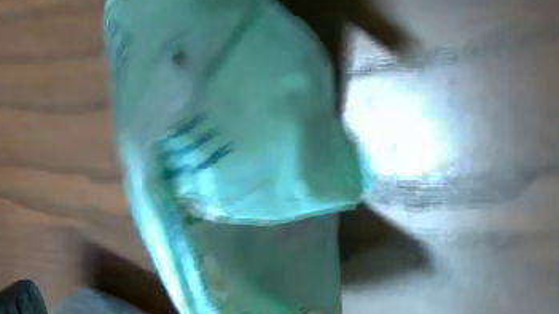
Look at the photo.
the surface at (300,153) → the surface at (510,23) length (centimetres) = 4.6
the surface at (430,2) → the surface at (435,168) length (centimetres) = 3.9
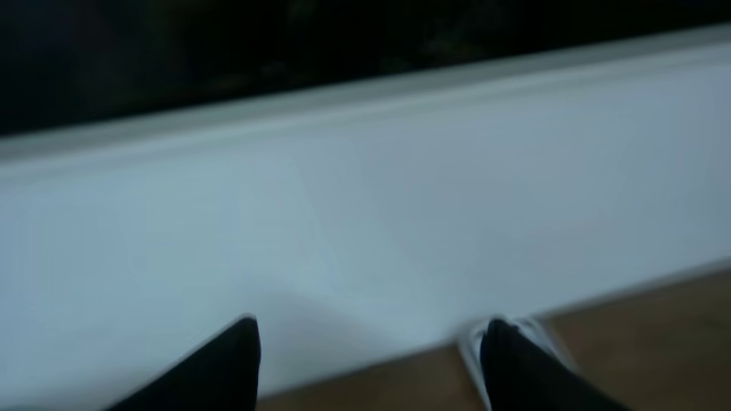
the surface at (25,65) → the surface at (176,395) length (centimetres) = 49.2
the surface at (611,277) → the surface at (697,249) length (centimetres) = 14.1
